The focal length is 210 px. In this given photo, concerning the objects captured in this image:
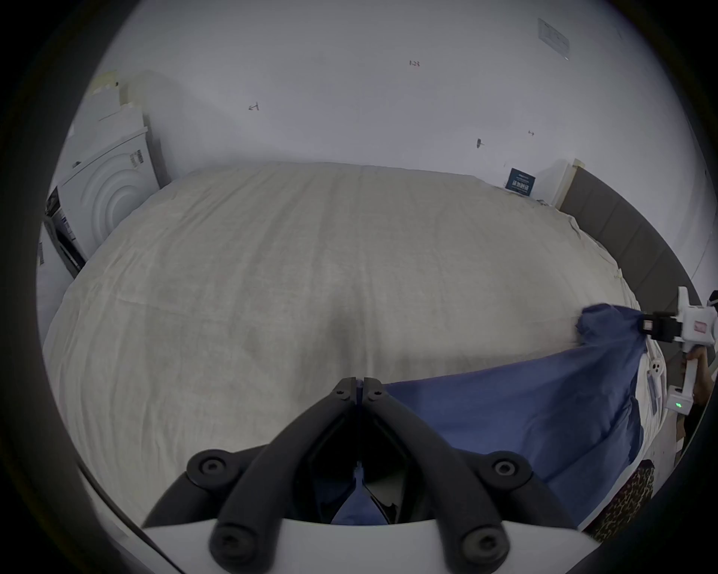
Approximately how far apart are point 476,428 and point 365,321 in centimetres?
18.2

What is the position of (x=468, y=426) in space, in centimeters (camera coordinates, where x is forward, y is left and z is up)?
(16.7, -11.1, -14.1)

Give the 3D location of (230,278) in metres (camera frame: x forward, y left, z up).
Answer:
(0.293, 0.202, 0.015)

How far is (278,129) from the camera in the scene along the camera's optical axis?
693mm

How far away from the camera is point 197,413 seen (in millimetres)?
164

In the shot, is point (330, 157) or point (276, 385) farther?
point (330, 157)

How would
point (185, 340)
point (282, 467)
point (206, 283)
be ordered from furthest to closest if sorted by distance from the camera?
point (206, 283)
point (185, 340)
point (282, 467)

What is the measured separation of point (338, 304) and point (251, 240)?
222 millimetres

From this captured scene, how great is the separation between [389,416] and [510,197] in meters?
0.989

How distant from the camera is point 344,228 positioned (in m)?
0.397

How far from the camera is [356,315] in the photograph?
0.270 meters

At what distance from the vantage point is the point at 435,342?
25.3 centimetres

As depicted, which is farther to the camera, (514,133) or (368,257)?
(514,133)

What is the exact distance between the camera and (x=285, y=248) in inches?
13.60

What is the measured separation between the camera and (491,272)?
1.140 ft

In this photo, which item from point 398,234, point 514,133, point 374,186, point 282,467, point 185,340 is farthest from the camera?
point 514,133

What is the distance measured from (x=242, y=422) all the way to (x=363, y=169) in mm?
789

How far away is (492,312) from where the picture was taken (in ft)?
0.947

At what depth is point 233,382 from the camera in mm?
197

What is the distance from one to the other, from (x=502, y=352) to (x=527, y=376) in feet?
0.225

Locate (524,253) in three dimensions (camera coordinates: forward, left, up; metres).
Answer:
(0.408, -0.400, 0.082)

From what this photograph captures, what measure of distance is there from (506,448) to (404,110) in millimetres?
1009

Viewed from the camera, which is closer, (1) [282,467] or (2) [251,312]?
(1) [282,467]
